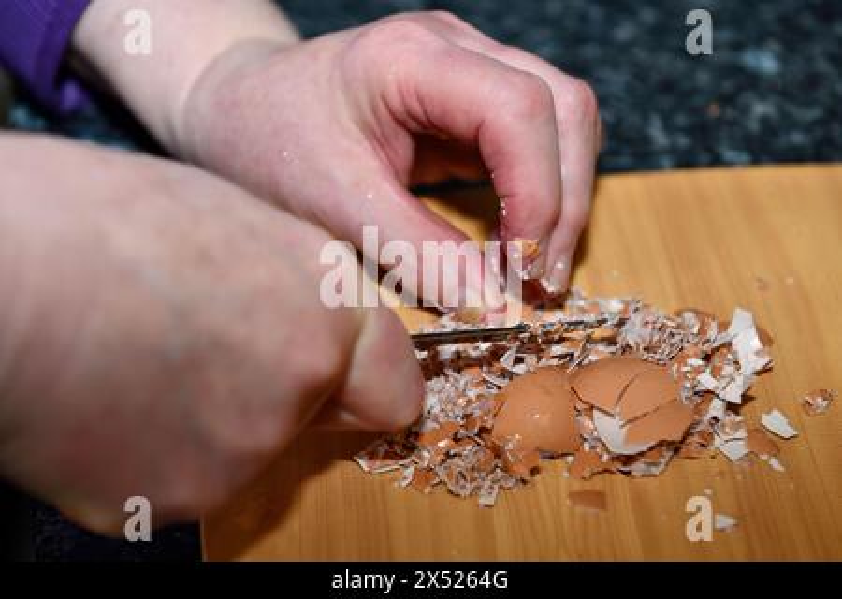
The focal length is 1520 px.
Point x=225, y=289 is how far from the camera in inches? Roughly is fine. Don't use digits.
eighteen inches
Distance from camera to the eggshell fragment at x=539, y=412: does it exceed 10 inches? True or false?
true
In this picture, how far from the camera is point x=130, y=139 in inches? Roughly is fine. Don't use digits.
thirty-one inches
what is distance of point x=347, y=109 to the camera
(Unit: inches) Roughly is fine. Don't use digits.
twenty-five inches
